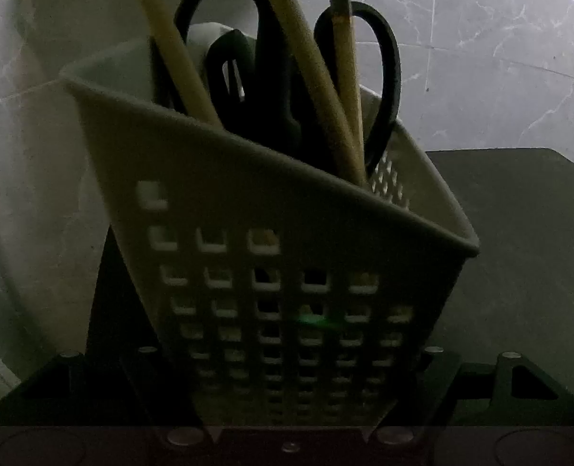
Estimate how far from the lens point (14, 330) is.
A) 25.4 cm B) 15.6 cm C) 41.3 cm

C

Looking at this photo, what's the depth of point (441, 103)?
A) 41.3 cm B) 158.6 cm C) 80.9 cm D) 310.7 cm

A

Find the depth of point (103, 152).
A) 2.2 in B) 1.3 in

A

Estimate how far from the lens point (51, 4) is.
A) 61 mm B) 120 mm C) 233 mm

C

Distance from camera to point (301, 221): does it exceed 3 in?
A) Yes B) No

B

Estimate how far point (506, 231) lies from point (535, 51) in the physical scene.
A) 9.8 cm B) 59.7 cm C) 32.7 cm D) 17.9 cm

C

